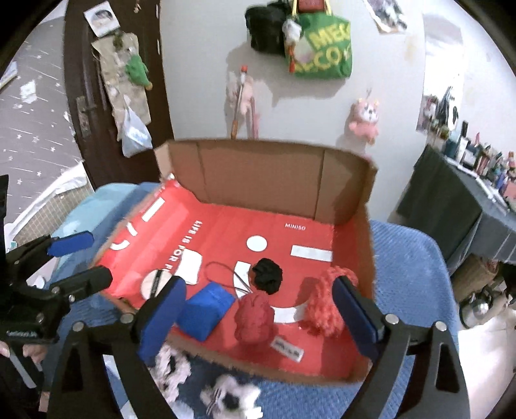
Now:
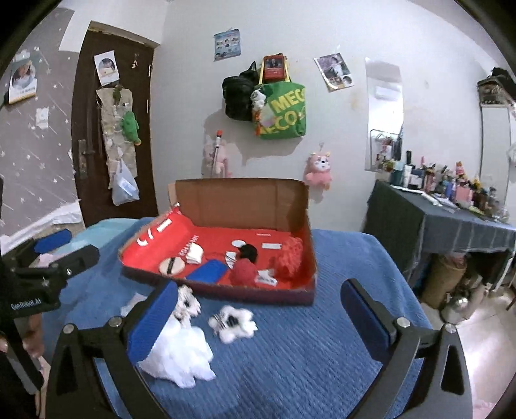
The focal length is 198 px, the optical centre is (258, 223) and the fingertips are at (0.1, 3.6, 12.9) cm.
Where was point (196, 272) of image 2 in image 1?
[188, 308]
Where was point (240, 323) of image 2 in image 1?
[241, 407]
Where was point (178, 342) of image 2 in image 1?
out of view
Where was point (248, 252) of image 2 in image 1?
[267, 277]
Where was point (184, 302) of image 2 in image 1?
[169, 363]
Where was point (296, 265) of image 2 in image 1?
[338, 329]
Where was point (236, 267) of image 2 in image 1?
[245, 314]
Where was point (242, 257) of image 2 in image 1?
[257, 284]
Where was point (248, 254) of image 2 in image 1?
[266, 282]
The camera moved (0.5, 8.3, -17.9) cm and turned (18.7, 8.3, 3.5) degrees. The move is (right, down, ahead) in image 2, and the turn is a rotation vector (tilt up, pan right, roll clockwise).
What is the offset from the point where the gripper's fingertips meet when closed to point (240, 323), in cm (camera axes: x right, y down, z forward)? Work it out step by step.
Same point in image 1: (241, 407)
Lens distortion: too large to triangulate
Depth by eye ~ 24.3 cm
Right of the camera ~ -2.4 cm
Down from the camera ~ 13.5 cm
Offset = (right, down, depth) - fingertips = (-2.4, 13.5, 24.3) - (0.1, 3.6, 12.9) = (-2.5, 9.9, 11.4) cm
Would the fingertips close on that exact spot? no
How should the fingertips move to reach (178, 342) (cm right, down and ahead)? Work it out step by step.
Same point in image 1: out of view, so can't triangulate
Depth by eye ~ 16.3 cm
Right of the camera ~ -8.1 cm
Down from the camera ~ 12.0 cm
Offset = (right, down, depth) - fingertips = (-8.1, 12.0, 16.3) - (0.1, 3.6, 12.9) = (-8.2, 8.4, 3.4) cm
Would the fingertips close on that exact spot? no
